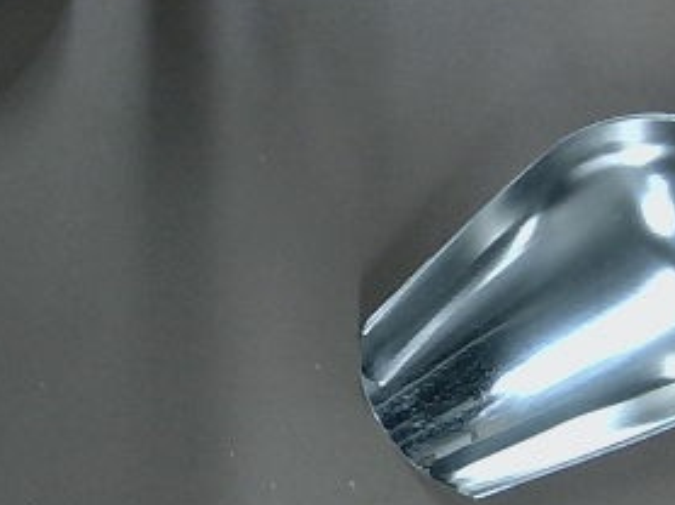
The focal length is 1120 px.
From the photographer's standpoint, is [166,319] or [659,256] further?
[166,319]

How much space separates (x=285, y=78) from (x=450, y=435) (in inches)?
5.56

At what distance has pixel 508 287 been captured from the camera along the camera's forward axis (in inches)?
14.93

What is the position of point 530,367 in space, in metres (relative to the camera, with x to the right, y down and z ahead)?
(0.064, 0.039, 0.379)

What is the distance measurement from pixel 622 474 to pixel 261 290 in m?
0.14

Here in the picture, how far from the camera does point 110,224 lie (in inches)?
15.93

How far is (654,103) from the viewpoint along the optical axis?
0.41m

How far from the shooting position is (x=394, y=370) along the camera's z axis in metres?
0.39

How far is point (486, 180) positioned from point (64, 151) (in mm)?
153

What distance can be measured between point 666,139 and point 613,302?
55 millimetres

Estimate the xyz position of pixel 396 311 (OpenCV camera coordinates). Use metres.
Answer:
(0.020, 0.020, 0.384)

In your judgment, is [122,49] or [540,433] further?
[122,49]

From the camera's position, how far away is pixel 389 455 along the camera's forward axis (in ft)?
1.29

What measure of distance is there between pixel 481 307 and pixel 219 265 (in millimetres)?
95

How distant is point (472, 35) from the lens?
0.41 meters

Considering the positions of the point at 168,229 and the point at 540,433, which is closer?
the point at 540,433

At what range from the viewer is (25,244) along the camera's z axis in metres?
0.40

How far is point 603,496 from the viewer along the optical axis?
39.3 centimetres

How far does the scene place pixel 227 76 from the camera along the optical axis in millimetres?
412

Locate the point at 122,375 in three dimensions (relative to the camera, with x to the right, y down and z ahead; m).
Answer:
(-0.077, 0.044, 0.397)

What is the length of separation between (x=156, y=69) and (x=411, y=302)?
0.13m
